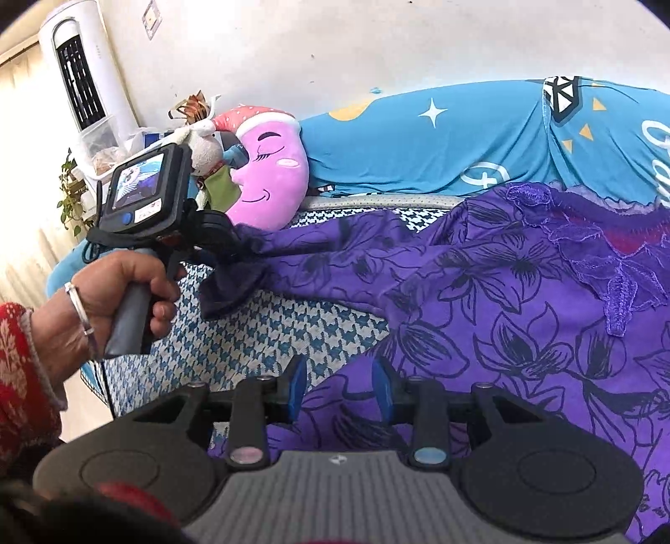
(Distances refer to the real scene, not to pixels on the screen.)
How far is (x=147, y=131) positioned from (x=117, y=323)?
0.644 m

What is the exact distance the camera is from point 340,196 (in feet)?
1.903

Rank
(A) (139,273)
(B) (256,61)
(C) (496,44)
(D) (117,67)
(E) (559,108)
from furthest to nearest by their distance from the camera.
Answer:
(D) (117,67) > (B) (256,61) > (C) (496,44) > (E) (559,108) > (A) (139,273)

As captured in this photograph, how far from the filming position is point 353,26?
0.443 metres

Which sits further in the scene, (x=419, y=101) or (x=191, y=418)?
(x=419, y=101)

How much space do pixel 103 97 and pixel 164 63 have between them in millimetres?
375

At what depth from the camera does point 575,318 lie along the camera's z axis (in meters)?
0.192

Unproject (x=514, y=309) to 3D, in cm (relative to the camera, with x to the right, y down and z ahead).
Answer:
(13.6, 1.5, 21.3)

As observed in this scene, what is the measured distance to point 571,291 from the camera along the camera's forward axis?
20.6 cm

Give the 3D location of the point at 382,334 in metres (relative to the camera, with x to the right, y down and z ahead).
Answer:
(0.040, 0.040, 0.280)

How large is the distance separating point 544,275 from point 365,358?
0.541 ft

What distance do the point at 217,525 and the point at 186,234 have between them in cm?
27.0

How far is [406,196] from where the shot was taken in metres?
0.474

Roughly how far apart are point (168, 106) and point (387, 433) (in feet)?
4.422

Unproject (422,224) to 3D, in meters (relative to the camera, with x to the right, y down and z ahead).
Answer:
(0.113, -0.089, 0.402)

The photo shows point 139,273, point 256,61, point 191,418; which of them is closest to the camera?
point 191,418

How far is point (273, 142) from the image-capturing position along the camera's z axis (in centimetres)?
53.3

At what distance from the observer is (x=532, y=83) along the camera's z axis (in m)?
0.295

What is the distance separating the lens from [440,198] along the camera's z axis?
0.437 meters

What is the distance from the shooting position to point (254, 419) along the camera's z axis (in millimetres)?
71

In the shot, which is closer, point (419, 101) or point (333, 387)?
point (333, 387)

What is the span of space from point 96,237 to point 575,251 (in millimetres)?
447

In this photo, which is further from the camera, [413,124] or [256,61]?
[256,61]
